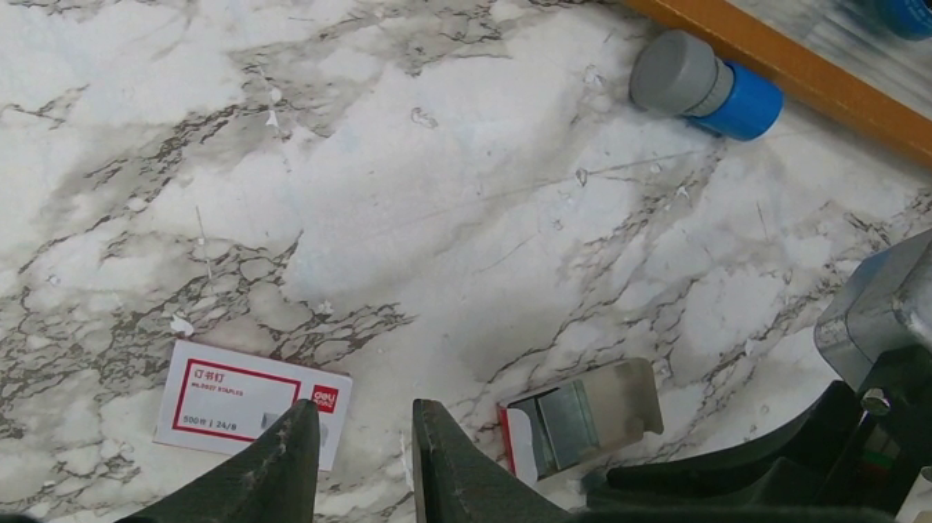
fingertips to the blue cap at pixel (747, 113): 9 inches
